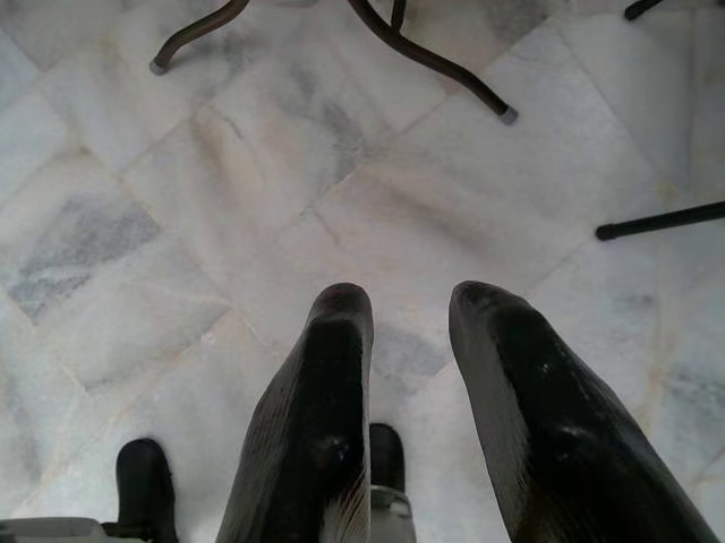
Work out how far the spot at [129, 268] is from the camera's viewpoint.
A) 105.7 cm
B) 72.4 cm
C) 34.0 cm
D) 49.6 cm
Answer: B
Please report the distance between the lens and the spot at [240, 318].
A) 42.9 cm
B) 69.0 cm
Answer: B
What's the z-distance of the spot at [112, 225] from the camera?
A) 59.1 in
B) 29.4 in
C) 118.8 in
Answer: B
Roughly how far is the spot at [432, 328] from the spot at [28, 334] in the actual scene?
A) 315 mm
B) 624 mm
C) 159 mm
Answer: B
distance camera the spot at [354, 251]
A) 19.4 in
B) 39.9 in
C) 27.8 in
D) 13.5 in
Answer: C
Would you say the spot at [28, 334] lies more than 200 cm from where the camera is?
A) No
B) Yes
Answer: A
